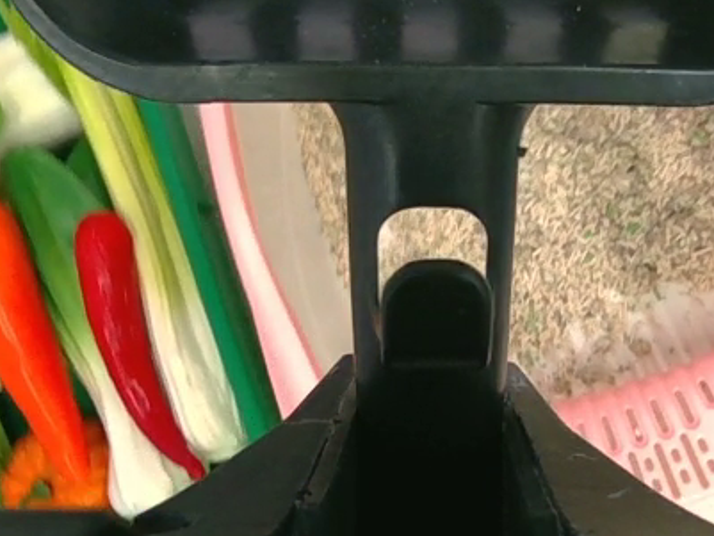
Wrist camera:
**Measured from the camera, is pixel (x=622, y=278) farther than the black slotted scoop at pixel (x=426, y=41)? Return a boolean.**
true

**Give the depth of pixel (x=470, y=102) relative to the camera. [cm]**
Roughly 9.1 centimetres from the viewpoint.

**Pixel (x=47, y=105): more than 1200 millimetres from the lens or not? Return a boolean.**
false

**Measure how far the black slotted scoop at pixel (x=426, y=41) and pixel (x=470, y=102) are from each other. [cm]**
The distance is about 1.1 centimetres.

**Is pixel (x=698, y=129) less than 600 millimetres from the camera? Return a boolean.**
true

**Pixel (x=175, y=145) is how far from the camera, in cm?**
Around 48.3 centimetres.

